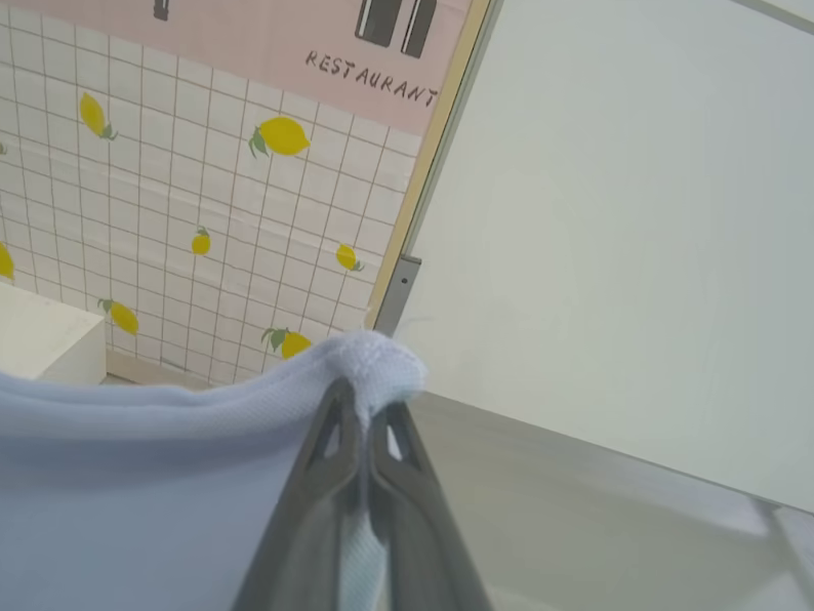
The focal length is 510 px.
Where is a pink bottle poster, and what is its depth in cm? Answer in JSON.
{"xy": [346, 41], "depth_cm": 62.8}
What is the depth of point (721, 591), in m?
1.01
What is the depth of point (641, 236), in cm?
83.8
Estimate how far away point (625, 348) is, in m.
0.96
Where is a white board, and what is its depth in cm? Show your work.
Position in the image: (705, 294)
Opposite edges: (659, 462), (796, 31)
Size in pixels = √((796 − 659)² + (462 − 31)²) = 452 px
Physical size ≈ 80.4 cm
Distance = focal length × physical size / size in pixels = 510 × 80.4 / 452 = 90.7 cm
